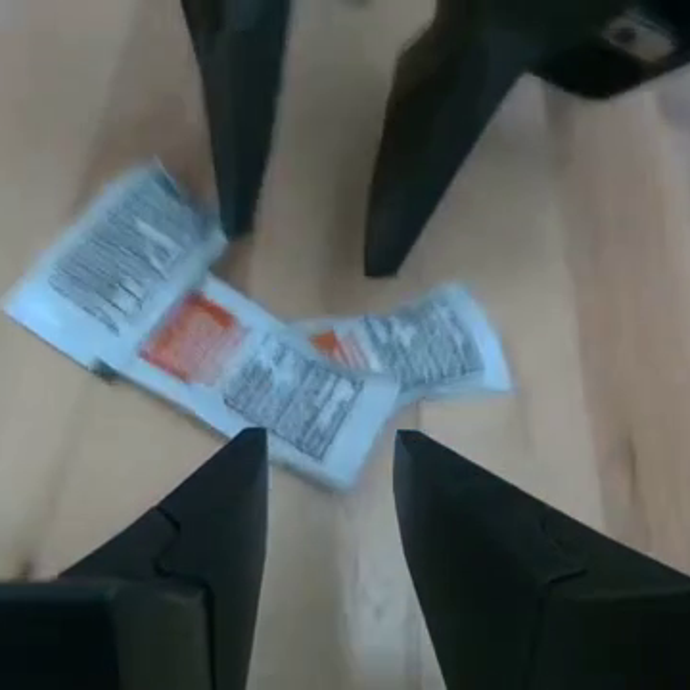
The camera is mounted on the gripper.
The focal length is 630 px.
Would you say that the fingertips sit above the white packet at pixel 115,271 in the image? No.
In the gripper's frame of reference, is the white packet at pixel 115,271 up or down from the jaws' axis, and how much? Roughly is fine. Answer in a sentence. The up/down offset of the white packet at pixel 115,271 from the tool axis, in the end effector's frame, is 2 centimetres up.
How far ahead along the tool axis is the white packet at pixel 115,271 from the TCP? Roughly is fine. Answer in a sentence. Along the tool axis, the white packet at pixel 115,271 sits beyond the tool tip by 4 centimetres.
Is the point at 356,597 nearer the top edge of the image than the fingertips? No.
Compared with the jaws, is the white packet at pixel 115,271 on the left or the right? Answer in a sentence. Relative to the gripper, the white packet at pixel 115,271 is on the left.
